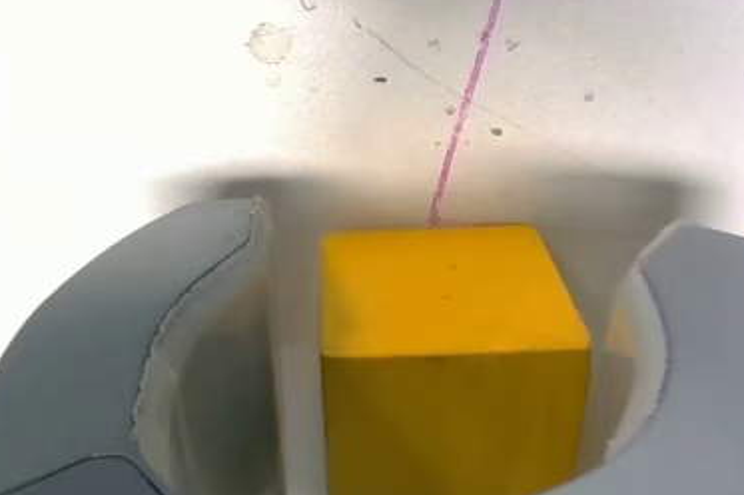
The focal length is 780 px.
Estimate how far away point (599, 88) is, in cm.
13.3
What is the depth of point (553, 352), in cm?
11.3
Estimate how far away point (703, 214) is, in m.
0.14
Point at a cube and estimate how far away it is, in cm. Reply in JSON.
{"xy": [449, 366], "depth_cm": 11.4}
